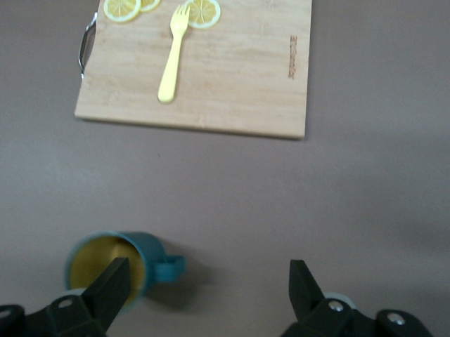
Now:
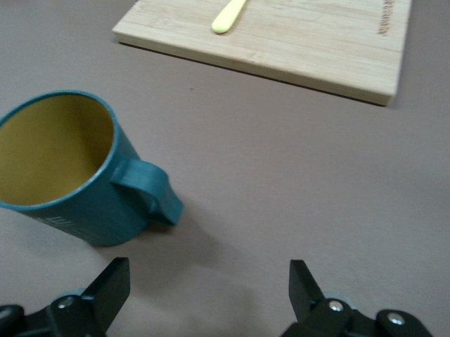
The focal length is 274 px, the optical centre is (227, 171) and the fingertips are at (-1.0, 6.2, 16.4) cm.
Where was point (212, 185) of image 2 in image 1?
[195, 230]
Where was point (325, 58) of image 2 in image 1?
[252, 111]
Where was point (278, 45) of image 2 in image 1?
[215, 105]
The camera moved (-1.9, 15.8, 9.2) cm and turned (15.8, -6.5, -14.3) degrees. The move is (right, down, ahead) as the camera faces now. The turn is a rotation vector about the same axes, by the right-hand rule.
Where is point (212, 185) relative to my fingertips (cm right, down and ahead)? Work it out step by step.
Same point in image 1: (195, 230)
Lens distortion: small
Corrected for the turn = (195, 230) rotated by (-15.8, 6.5, 14.3) degrees = (200, 307)
Shift in y = 307 − 185 = 122 px
Pixels from centre = 307 − 171 = 136 px
Depth = (focal length × move down − pixels from centre × move ahead) / shift = (274 × 15.8 − 136 × 9.2) / 122 = (4329.2 − 1251.2) / 122 = 3078 / 122 = 25.2 cm
Right of the camera = (x − centre x) × depth / focal length = (212 − 227) × 25.2 / 274 = -1.4 cm
Down from the camera = (y − centre y) × depth / focal length = (185 − 171) × 25.2 / 274 = 1.3 cm
Offset = (right, down, depth) − fingertips = (-1.4, 1.3, 25.2) − (-1.0, 6.2, 16.4) = (-0.4, -4.9, 8.8) cm
Would closing now pinch that exact spot? no
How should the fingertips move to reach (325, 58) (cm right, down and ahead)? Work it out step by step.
Same point in image 1: (252, 111)
Lens distortion: small
Corrected for the turn = (252, 111) rotated by (-15.8, 6.5, 14.3) degrees = (288, 198)
Shift in y = 198 − 58 = 140 px
Pixels from centre = 198 − 171 = 27 px
Depth = (focal length × move down − pixels from centre × move ahead) / shift = (274 × 15.8 − 27 × 9.2) / 140 = (4329.2 − 248.4) / 140 = 4080.8 / 140 = 29.1 cm
Right of the camera = (x − centre x) × depth / focal length = (325 − 227) × 29.1 / 274 = 10.4 cm
Down from the camera = (y − centre y) × depth / focal length = (58 − 171) × 29.1 / 274 = -12.0 cm
Offset = (right, down, depth) − fingertips = (10.4, -12.0, 29.1) − (-1.0, 6.2, 16.4) = (11.4, -18.2, 12.7) cm
Would closing now pinch that exact spot? no
